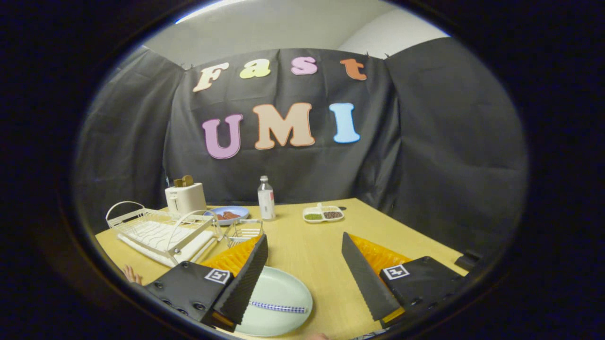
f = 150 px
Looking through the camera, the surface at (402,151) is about 34 in away.
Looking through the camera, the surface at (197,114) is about 31 in away.
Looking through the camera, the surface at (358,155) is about 34 in away.
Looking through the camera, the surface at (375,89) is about 34 in away.
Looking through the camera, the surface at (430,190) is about 26 in away.
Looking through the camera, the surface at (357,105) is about 35 in away.
